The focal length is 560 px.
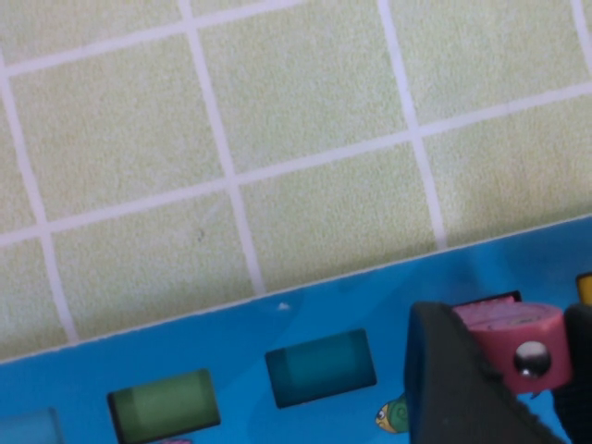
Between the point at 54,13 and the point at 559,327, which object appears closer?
the point at 559,327

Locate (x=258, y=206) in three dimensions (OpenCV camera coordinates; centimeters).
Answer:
(-1.1, -0.6, 15.2)

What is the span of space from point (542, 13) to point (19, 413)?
0.554ft

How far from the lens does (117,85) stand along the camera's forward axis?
0.152 metres

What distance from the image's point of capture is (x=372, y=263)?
15.0 cm

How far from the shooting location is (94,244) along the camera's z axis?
152 mm

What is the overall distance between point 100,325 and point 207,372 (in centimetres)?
3.4

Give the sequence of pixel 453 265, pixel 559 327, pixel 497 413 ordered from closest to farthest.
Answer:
pixel 497 413, pixel 559 327, pixel 453 265

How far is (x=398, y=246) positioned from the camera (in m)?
0.150

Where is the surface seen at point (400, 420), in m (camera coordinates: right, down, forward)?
(0.025, 0.046, 0.137)

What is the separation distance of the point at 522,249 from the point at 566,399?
3.7 centimetres

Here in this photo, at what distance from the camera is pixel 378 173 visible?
15.3cm

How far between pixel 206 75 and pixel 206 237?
0.144 feet

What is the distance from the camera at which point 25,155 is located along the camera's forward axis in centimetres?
15.2

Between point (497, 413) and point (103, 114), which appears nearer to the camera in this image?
point (497, 413)

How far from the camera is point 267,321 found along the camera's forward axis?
0.137 m

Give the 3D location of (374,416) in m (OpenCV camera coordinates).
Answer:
(0.018, 0.046, 0.137)

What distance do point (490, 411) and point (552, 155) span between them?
0.329ft

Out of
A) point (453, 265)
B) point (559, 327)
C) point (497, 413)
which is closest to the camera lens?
point (497, 413)

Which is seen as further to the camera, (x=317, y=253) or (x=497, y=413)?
(x=317, y=253)

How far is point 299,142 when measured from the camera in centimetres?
15.3

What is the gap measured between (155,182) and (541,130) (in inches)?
4.12

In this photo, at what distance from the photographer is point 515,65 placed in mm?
153
